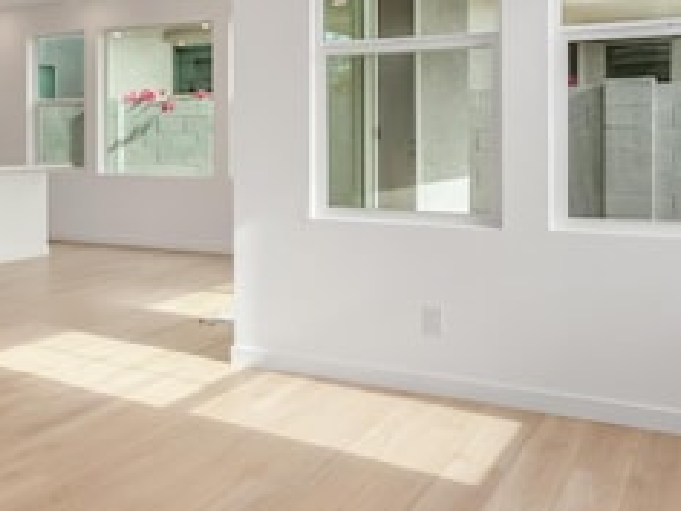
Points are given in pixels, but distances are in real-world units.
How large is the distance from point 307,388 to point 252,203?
0.91 meters

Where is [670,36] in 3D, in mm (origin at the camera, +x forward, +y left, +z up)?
(3798, -1247, 878)

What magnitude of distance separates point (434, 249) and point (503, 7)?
3.54ft

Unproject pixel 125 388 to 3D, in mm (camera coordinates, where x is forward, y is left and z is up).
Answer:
(4080, 1002, -615)

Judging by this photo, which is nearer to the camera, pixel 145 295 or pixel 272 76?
pixel 272 76

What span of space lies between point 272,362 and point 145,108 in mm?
5556

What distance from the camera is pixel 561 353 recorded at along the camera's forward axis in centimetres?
399

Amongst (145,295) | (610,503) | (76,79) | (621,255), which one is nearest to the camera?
(610,503)

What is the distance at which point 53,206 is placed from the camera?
966 cm

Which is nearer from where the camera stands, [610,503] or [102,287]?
[610,503]

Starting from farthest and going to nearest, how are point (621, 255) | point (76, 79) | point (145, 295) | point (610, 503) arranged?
1. point (76, 79)
2. point (145, 295)
3. point (621, 255)
4. point (610, 503)

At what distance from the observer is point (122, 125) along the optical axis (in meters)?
9.40

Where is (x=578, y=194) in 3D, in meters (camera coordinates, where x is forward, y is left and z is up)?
(3.98, -0.93, 0.27)

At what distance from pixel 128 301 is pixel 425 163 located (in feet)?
9.09

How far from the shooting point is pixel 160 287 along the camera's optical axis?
683 cm

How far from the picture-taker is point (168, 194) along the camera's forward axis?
9.09 m

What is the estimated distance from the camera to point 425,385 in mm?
4203

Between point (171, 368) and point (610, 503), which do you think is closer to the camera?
point (610, 503)

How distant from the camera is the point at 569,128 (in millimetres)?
3941

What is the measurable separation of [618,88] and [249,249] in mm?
1773

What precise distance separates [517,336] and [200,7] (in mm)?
5938

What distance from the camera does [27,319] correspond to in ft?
17.9

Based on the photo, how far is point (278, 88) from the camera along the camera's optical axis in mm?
4281
